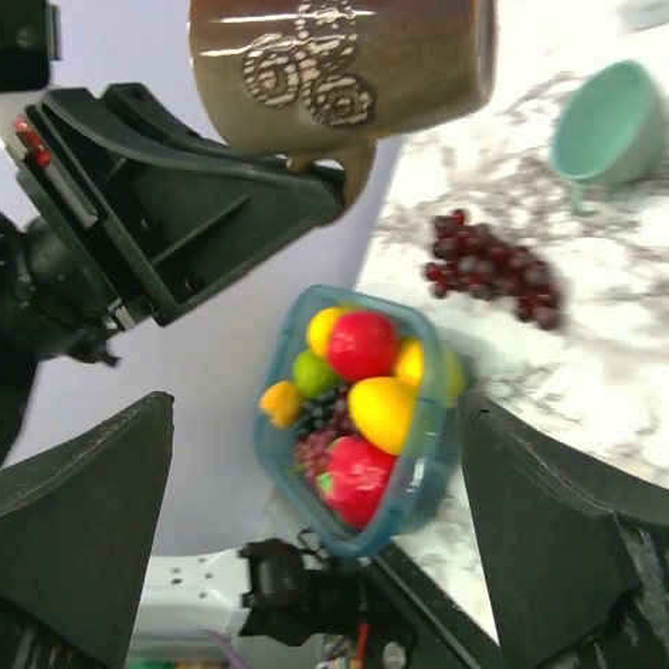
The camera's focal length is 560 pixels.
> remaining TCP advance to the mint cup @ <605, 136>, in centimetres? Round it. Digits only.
34
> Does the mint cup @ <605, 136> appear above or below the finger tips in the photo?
above
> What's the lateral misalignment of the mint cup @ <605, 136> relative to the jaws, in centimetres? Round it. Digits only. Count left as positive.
-24
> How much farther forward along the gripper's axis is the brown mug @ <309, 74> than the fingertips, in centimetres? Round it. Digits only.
8
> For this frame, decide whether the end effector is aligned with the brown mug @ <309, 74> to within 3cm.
no
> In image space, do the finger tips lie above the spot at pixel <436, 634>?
yes
